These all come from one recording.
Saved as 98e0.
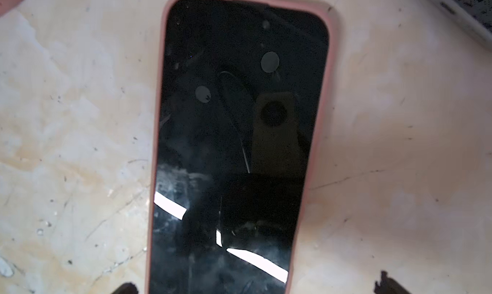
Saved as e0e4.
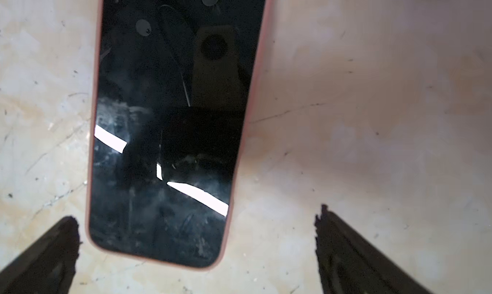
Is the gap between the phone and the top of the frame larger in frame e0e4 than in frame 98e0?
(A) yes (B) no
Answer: (B) no
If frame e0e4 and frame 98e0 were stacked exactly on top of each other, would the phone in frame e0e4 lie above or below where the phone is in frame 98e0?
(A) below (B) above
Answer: (B) above
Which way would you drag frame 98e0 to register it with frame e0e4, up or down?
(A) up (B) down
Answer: (A) up
